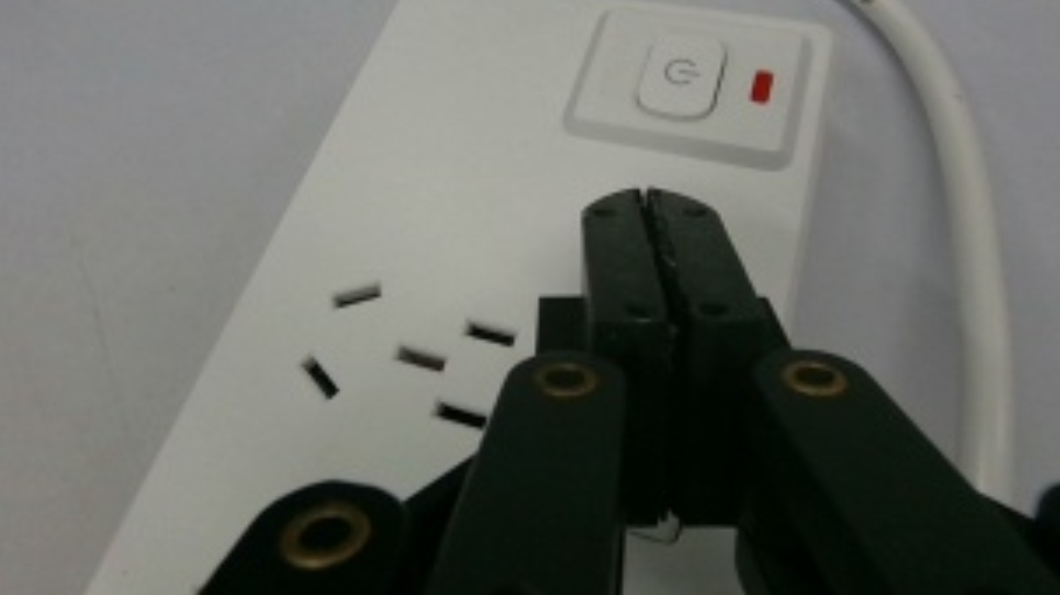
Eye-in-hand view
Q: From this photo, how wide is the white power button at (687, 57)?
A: approximately 13 mm
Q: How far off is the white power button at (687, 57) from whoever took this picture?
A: approximately 132 mm
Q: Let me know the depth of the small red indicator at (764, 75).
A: approximately 129 mm
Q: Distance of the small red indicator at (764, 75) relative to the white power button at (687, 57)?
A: approximately 13 mm
